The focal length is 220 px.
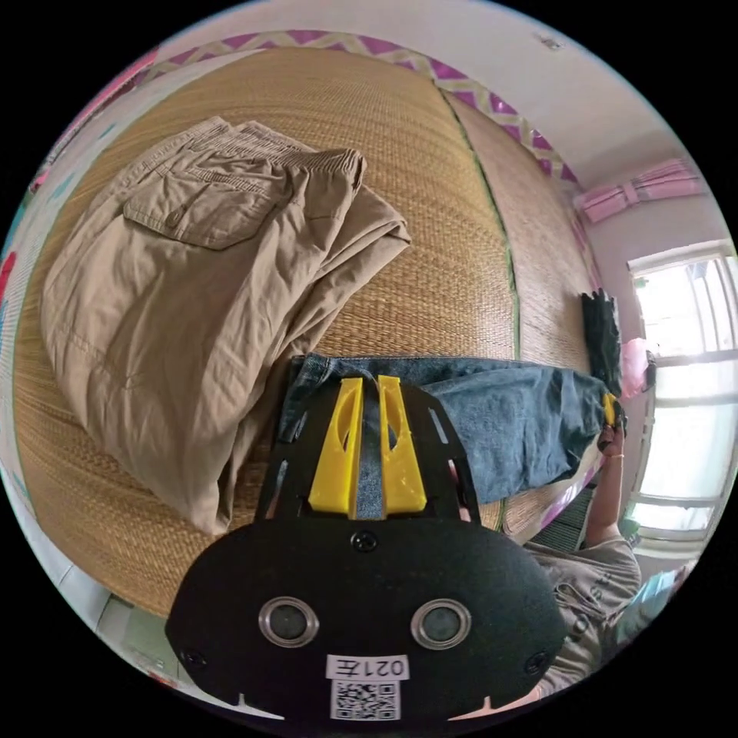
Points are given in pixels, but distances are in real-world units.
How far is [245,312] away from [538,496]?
74.7 cm

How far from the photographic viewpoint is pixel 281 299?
0.496 feet

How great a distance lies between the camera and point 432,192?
0.315 m

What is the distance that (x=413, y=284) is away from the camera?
0.284 metres

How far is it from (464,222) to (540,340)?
0.337m

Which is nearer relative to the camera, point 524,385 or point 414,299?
point 414,299

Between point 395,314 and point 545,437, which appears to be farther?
point 545,437

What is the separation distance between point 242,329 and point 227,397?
4.9 centimetres

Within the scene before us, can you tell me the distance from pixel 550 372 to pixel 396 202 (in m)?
0.516

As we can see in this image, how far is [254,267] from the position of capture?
0.459ft

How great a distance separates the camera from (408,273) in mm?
281

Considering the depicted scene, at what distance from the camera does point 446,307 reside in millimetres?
303

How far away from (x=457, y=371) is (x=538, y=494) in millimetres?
506

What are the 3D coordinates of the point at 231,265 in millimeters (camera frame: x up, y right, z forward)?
(97, -125, 154)

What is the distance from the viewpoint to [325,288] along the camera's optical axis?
0.211 meters

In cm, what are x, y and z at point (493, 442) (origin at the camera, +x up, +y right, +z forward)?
(-11.3, 20.5, 32.3)

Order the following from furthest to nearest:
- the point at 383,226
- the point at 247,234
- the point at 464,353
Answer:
the point at 464,353
the point at 383,226
the point at 247,234

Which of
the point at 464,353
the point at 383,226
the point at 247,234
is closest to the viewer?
the point at 247,234

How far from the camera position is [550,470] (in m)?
0.411

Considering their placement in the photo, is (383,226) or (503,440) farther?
(503,440)

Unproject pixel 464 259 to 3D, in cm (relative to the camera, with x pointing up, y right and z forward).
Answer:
(20.3, 16.3, 32.9)

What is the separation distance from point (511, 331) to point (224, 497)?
20.53 inches

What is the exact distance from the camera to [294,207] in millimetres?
166
